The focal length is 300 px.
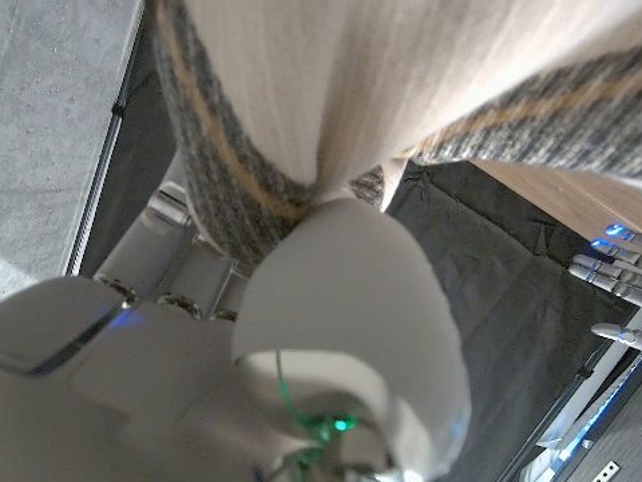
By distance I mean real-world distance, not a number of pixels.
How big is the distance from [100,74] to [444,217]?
91.6 cm

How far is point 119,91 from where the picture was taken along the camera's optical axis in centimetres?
69.6

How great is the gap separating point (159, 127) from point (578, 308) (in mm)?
1293

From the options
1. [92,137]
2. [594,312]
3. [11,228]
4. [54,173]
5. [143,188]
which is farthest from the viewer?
[594,312]

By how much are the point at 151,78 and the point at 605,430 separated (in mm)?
2736

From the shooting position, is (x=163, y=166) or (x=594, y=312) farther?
(x=594, y=312)

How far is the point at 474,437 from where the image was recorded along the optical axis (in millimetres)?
1075

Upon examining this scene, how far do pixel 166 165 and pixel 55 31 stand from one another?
1.108ft

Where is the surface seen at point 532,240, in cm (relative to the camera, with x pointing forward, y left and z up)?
(92.7, -58.5, 0.0)

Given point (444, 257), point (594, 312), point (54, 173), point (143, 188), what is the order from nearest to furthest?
point (54, 173)
point (143, 188)
point (444, 257)
point (594, 312)

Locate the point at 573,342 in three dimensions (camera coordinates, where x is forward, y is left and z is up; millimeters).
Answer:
(1027, -764, -290)

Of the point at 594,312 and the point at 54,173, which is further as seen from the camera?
the point at 594,312

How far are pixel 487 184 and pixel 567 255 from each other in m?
0.317

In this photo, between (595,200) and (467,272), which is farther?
(467,272)

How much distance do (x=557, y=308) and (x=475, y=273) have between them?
0.275 meters

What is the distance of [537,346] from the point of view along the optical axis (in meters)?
1.017

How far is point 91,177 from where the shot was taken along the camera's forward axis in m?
0.736

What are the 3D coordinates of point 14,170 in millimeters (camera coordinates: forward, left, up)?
(481, 573, 122)

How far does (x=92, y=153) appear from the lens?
0.701 m

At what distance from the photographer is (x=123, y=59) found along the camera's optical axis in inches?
25.96

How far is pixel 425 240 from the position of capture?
895mm

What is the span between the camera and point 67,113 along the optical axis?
557 millimetres

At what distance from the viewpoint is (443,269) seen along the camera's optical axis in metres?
0.925
